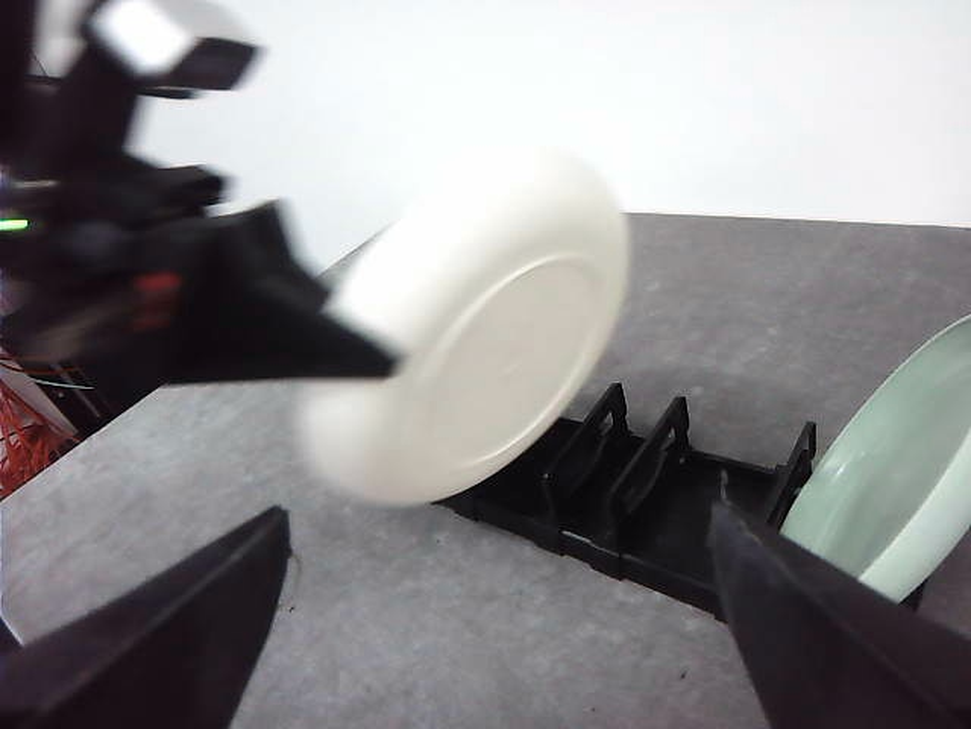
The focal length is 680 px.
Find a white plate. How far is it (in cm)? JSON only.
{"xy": [496, 281], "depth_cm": 30.5}
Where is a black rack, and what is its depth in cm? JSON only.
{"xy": [653, 527], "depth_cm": 48.3}
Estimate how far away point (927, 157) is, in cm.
63.8
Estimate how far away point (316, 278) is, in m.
0.292
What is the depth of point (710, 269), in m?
0.733
